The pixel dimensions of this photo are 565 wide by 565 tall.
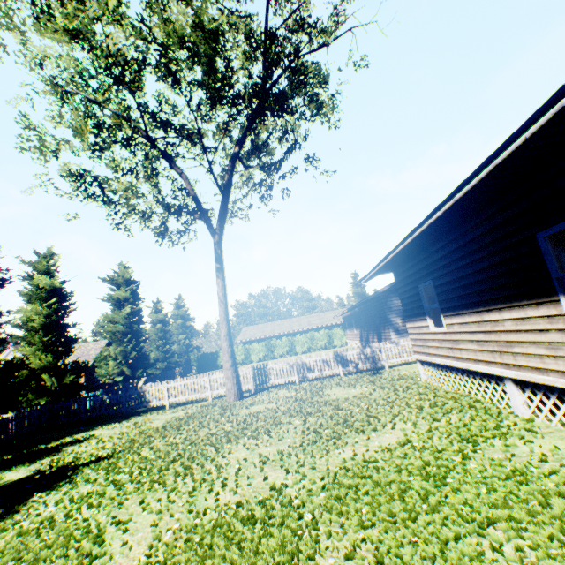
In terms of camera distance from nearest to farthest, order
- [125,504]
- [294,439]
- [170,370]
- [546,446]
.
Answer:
[546,446]
[125,504]
[294,439]
[170,370]

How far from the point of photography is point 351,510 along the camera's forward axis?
3.91 metres

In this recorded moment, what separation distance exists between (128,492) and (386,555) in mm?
5230

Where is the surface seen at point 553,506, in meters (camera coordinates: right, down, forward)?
(3.14, 2.59, 3.26)

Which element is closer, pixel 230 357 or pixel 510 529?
pixel 510 529

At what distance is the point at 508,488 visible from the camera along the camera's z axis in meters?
3.74

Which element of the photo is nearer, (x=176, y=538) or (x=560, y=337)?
(x=176, y=538)

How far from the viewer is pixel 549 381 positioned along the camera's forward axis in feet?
16.4

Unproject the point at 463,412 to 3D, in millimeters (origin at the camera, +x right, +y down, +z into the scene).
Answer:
(4341, 3131, 6793)

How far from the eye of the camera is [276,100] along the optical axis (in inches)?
585

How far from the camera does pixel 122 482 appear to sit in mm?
6359

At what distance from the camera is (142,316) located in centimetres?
3027

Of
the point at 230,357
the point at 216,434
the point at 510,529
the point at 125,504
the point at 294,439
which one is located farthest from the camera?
the point at 230,357

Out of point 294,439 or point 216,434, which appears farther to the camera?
point 216,434

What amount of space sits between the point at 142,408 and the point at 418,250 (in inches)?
703

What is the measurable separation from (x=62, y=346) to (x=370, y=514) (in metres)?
24.3

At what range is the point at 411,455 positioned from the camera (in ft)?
17.1

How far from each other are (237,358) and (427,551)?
130 feet

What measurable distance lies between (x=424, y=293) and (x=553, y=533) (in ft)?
24.1

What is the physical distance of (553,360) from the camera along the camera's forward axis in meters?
4.95

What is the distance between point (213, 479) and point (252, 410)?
5663 mm

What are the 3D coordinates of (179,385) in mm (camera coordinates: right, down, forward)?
(-5831, 5831, 16016)

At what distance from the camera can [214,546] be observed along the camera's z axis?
144 inches
